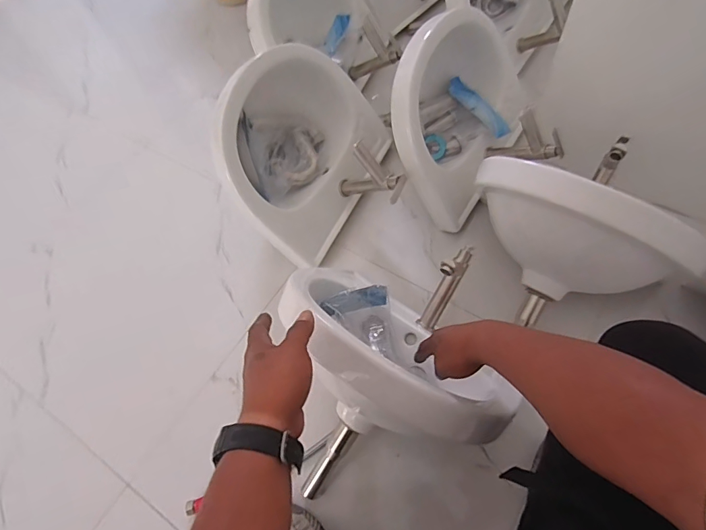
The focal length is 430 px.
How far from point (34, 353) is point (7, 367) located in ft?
0.169

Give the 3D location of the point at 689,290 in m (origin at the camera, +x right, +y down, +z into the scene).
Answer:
(0.670, 0.052, 0.821)

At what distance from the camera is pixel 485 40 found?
3.002 feet

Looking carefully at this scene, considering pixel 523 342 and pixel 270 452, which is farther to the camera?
pixel 523 342

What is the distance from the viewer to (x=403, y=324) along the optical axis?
776 millimetres

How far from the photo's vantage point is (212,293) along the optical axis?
0.980m

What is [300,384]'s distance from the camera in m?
0.398

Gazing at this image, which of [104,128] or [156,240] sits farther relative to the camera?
[104,128]

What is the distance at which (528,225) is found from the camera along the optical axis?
0.702m

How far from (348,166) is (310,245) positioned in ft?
0.687

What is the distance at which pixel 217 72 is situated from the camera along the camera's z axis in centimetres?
147.3

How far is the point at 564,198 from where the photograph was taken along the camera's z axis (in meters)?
0.612

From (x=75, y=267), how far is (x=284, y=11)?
0.803 metres

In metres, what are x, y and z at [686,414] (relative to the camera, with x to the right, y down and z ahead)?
(0.233, 0.104, 0.290)

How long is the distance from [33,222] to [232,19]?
3.002 ft

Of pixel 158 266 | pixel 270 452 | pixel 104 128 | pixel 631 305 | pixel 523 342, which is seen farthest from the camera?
pixel 104 128

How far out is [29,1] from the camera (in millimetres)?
1795

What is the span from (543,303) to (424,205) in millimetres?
316

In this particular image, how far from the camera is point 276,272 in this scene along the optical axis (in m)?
0.966

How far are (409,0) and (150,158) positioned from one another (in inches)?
34.94

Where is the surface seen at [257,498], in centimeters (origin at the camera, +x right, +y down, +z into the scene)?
(-6.9, 17.2, 32.6)

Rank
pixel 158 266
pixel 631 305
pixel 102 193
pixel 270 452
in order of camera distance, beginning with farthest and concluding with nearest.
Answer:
pixel 102 193 → pixel 158 266 → pixel 631 305 → pixel 270 452

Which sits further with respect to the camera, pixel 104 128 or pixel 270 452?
pixel 104 128
